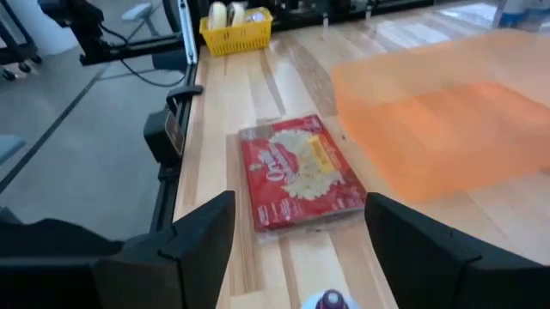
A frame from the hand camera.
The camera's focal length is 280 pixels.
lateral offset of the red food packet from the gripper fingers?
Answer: 0.7 in right
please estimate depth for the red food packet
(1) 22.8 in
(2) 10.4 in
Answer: 2
